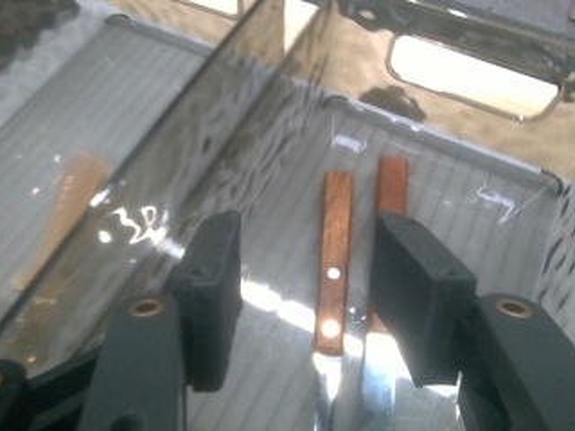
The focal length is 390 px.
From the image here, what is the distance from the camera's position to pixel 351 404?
0.580ft

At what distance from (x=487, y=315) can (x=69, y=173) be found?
8.36 inches

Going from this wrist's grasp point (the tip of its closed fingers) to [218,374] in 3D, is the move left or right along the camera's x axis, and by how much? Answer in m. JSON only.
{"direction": "left", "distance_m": 0.018}

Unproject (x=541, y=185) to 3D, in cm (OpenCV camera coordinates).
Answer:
(14.3, -1.7, 22.5)

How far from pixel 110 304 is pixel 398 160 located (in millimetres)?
164

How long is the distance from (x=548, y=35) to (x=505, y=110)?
4.2 cm

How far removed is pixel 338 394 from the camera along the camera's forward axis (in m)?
0.179

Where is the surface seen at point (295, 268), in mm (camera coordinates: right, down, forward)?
(4, 28, 206)

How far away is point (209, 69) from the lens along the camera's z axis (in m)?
0.169

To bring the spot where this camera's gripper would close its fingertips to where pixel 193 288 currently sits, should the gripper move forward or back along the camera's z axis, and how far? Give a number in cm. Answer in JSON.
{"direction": "back", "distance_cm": 4.3}

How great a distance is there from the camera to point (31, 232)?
0.704 feet

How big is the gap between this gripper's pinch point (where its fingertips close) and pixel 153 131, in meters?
0.080

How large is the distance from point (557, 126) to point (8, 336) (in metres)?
0.255

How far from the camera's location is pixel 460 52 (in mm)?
197

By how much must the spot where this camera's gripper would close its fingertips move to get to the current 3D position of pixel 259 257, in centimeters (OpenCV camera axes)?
(-2.0, 1.6, 9.6)

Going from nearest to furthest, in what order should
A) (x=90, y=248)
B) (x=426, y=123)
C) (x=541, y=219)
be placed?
(x=90, y=248) < (x=541, y=219) < (x=426, y=123)

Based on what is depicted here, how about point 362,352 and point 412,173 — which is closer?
point 362,352

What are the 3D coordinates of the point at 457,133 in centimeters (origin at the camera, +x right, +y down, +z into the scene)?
(10.0, -4.8, 23.5)

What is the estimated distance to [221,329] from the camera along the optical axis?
0.073 m

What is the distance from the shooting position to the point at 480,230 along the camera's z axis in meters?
0.215

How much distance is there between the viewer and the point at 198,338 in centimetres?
7.2

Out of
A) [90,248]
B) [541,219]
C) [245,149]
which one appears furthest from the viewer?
[541,219]

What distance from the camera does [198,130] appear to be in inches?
7.19

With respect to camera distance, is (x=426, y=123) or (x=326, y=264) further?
(x=426, y=123)

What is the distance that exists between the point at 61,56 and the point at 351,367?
0.910 feet

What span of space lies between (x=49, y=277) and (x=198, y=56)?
0.650 ft

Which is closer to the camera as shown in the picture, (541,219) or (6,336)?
(6,336)
